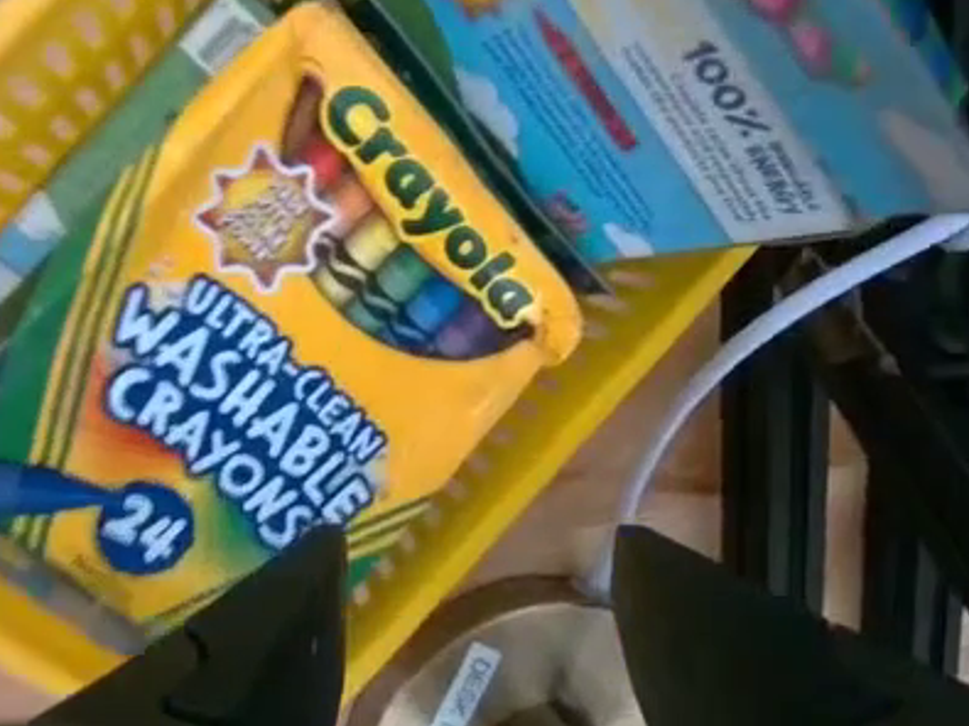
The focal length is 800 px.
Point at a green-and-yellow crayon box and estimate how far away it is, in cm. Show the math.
Location: (302, 310)
Edge pixels: (63, 570), (452, 147)
Apparent span = sqrt((452 - 63)**2 + (570 - 147)**2) = 575 px
Physical span ~ 9.8 cm
Depth = focal length * physical span / apparent span = 800 * 9.8 / 575 = 13.6 cm
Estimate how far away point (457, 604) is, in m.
0.213
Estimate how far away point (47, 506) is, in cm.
13.2
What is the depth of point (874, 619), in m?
0.241
